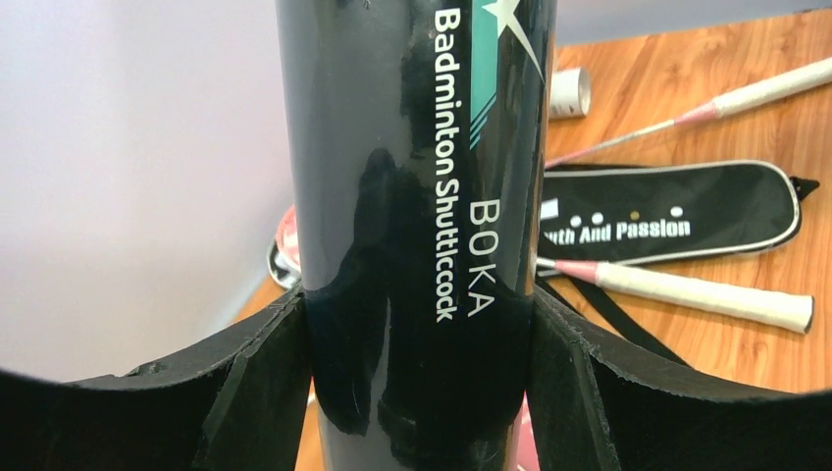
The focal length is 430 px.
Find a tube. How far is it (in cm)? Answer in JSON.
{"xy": [417, 85], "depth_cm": 8.3}
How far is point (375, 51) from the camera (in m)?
0.08
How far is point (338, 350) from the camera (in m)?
0.11
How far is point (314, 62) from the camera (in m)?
0.09
